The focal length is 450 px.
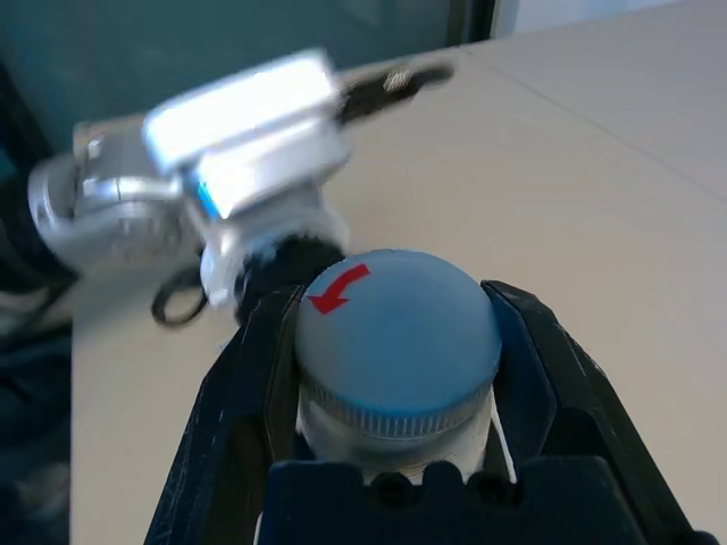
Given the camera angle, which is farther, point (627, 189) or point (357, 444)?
point (627, 189)

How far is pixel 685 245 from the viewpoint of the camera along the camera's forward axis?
373mm

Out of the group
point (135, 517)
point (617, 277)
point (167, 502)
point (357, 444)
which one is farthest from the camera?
point (617, 277)

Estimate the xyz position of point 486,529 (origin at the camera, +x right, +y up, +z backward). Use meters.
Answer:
(0.016, -0.032, -0.055)

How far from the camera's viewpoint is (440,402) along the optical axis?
96 mm

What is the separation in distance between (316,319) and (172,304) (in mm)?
282

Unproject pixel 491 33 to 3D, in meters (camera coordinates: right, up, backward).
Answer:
(0.401, 0.713, -1.326)

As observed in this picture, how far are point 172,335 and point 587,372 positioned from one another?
0.308m

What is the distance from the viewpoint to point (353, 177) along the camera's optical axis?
1.569ft

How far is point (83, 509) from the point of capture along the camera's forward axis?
0.245m

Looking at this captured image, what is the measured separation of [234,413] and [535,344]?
0.062m

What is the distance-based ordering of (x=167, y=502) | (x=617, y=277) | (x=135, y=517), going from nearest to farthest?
1. (x=167, y=502)
2. (x=135, y=517)
3. (x=617, y=277)

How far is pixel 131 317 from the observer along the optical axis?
1.142 feet

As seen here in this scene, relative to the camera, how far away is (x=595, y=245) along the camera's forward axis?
1.247ft

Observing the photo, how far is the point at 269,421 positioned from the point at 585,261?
35.3cm

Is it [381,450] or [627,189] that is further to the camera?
[627,189]

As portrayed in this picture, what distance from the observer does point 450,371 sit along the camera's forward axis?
0.099 m

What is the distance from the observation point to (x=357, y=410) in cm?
9.5

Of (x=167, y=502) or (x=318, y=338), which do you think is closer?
(x=167, y=502)

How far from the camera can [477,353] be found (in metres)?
0.101

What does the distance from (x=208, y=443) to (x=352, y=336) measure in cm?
4.0

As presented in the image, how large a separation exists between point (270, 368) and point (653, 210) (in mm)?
439

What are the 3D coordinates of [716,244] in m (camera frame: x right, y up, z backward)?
(0.302, 0.023, -0.372)
